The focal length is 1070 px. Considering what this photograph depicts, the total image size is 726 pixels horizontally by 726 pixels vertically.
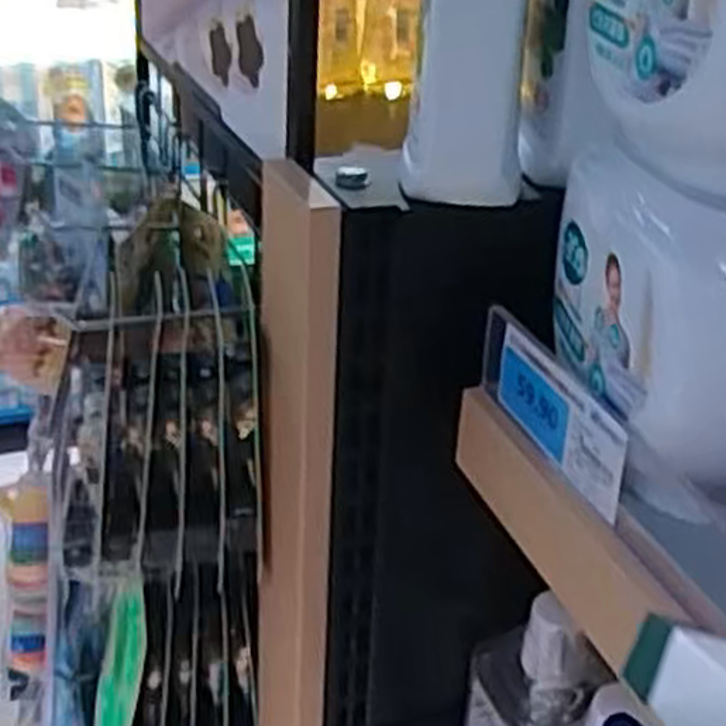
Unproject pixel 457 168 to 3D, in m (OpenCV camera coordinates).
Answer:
(0.041, -0.084, 0.453)

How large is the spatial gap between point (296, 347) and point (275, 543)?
5.12 inches

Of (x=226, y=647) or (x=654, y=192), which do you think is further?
(x=226, y=647)

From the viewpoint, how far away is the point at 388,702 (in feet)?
1.977

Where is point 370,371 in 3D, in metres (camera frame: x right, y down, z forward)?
(0.004, 0.003, 0.501)

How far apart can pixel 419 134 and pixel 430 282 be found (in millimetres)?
67

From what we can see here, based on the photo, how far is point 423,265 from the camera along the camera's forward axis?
0.475m

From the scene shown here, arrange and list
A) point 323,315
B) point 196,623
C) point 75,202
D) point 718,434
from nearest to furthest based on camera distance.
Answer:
point 718,434, point 323,315, point 196,623, point 75,202

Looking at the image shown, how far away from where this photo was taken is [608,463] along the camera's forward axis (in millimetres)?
396

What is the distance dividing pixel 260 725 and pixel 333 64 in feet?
1.613

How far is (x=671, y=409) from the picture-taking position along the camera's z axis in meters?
0.371

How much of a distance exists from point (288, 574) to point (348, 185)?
26.4cm

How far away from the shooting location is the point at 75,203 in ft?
2.608

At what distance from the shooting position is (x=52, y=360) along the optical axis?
67.0 cm

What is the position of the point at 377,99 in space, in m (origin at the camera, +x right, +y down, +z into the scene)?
(0.011, -0.215, 0.855)

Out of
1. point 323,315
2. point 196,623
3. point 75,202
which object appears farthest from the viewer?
point 75,202

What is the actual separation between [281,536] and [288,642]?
72 millimetres

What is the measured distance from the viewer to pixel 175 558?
0.573m

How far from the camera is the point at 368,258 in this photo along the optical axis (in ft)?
1.542

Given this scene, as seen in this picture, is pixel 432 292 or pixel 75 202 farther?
pixel 75 202

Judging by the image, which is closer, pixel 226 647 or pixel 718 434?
pixel 718 434

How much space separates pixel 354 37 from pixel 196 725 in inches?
20.13

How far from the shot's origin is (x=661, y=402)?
37.2 centimetres
